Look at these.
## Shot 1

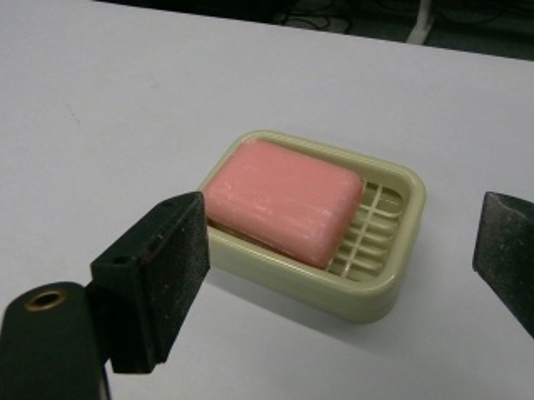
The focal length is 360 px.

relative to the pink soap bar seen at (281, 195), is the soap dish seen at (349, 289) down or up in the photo Down.
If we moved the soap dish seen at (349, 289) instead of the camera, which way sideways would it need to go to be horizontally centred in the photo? Left.
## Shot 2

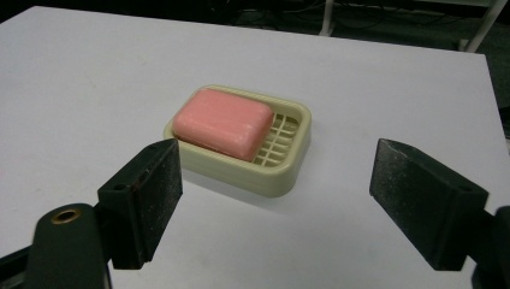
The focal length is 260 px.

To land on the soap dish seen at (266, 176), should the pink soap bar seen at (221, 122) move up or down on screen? Down.
